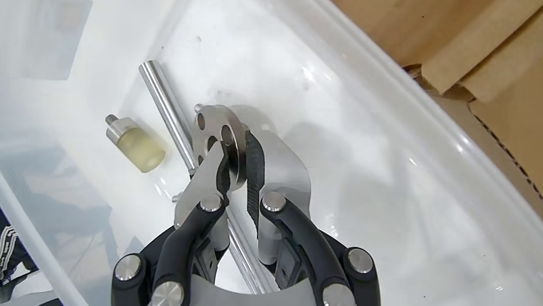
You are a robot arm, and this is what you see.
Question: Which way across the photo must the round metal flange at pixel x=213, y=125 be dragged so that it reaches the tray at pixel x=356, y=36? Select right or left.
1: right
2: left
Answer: 1

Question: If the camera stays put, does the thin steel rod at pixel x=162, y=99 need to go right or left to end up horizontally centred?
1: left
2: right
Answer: 2

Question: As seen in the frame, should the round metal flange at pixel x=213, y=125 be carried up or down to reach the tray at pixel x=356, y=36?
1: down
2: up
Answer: 2

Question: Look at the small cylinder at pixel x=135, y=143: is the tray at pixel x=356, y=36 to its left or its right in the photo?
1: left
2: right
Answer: 2

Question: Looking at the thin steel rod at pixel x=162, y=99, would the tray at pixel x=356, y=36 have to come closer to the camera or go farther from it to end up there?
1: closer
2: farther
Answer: 2

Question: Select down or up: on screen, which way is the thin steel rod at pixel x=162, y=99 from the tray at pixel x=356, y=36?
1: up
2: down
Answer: 2

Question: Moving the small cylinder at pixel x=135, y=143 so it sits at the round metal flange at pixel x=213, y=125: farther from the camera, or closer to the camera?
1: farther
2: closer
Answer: 2

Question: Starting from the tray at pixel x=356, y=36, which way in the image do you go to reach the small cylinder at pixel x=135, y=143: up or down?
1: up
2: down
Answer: 2

